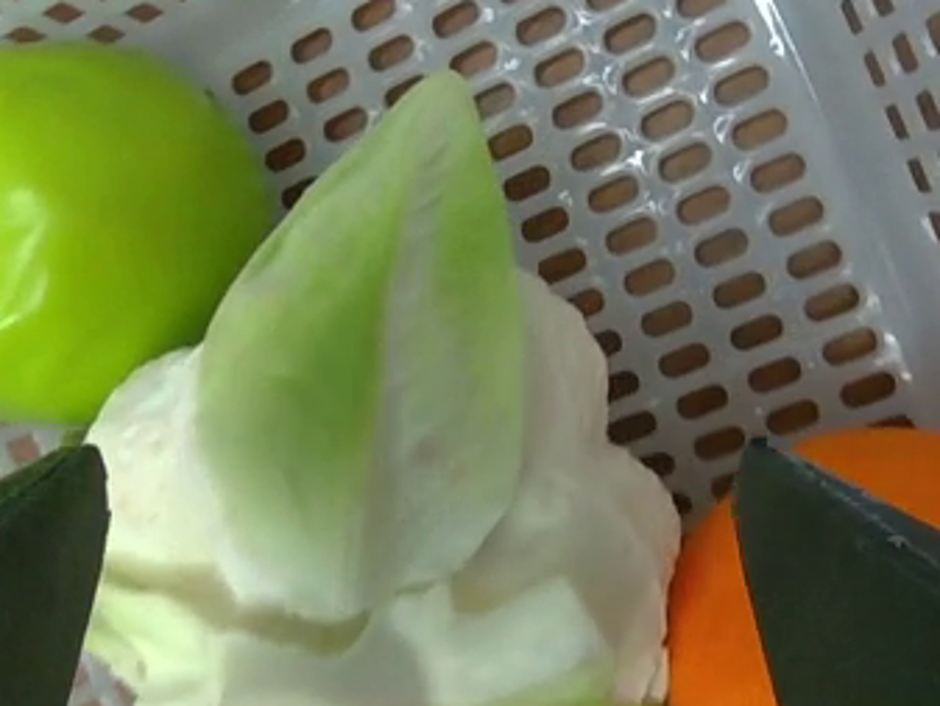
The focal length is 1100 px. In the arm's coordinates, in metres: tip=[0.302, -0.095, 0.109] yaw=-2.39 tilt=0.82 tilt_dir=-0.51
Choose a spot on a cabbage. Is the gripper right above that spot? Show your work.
Cabbage: at (352, 291)
Where the gripper would land: (439, 451)
Gap right in the picture ≈ -0.013 m
Gap up in the picture ≈ 0.023 m
Picture right, in the arm's axes = (cos(yaw), sin(yaw)) = (cos(-2.39), sin(-2.39)) = (-0.731, -0.683)
Picture up, in the arm's axes = (-sin(yaw), cos(yaw)) = (0.683, -0.731)
Move = gap right × picture right + gap up × picture up = -0.013 × (-0.731, -0.683) + 0.023 × (0.683, -0.731) = (0.025, -0.008) m
New position = tip + move = (0.302, -0.095) + (0.025, -0.008) = (0.327, -0.103) m
Length of the move = √(0.025² + (-0.008)²) = 0.026 m
Lined up (within 0.02 m)? 0.026 ≥ 0.02, so no
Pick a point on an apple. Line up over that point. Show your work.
Apple: at (46, 221)
Where the gripper would land: (439, 451)
Gap right in the picture ≈ -0.073 m
Gap up in the picture ≈ 0.032 m
Picture right, in the arm's axes = (cos(yaw), sin(yaw)) = (cos(-2.39), sin(-2.39)) = (-0.731, -0.683)
Picture up, in the arm's axes = (-sin(yaw), cos(yaw)) = (0.683, -0.731)
Move = gap right × picture right + gap up × picture up = -0.073 × (-0.731, -0.683) + 0.032 × (0.683, -0.731) = (0.075, 0.026) m
New position = tip + move = (0.302, -0.095) + (0.075, 0.026) = (0.377, -0.069) m
Length of the move = √(0.075² + 0.026²) = 0.079 m
Lined up to begin with (within 0.02 m)? 0.079 ≥ 0.02, so no
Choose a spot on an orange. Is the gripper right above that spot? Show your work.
Orange: at (737, 693)
Where the gripper would land: (439, 451)
Gap right in the picture ≈ 0.042 m
Gap up in the picture ≈ -0.043 m
Picture right, in the arm's axes = (cos(yaw), sin(yaw)) = (cos(-2.39), sin(-2.39)) = (-0.731, -0.683)
Picture up, in the arm's axes = (-sin(yaw), cos(yaw)) = (0.683, -0.731)
Move = gap right × picture right + gap up × picture up = 0.042 × (-0.731, -0.683) + (-0.043) × (0.683, -0.731) = (-0.060, 0.003) m
New position = tip + move = (0.302, -0.095) + (-0.060, 0.003) = (0.242, -0.092) m
Length of the move = √((-0.060)² + 0.003²) = 0.060 m
Lined up (within 0.02 m)? 0.060 ≥ 0.02, so no
